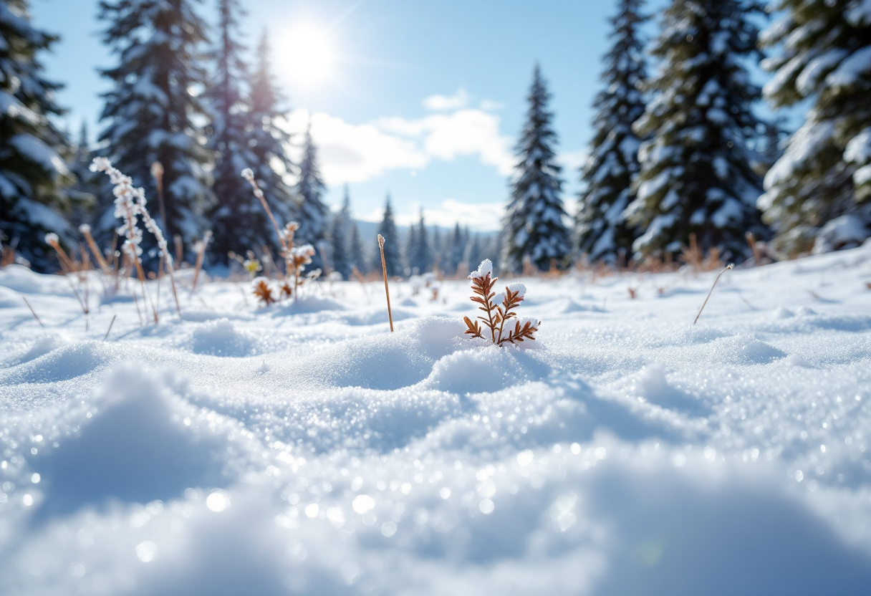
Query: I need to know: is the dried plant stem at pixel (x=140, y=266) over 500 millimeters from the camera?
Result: Yes
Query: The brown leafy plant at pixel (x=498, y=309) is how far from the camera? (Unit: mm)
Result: That's 517 millimeters.
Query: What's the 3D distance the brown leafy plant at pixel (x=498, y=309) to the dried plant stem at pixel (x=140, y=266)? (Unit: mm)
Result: Roughly 636 millimeters in a straight line.
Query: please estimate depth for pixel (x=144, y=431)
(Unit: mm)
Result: I'd estimate 343 millimeters.
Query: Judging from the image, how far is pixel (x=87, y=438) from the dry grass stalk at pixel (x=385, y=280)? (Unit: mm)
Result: Somewhere around 312 millimeters.
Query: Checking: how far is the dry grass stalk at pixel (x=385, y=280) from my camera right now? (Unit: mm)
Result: That's 557 millimeters.
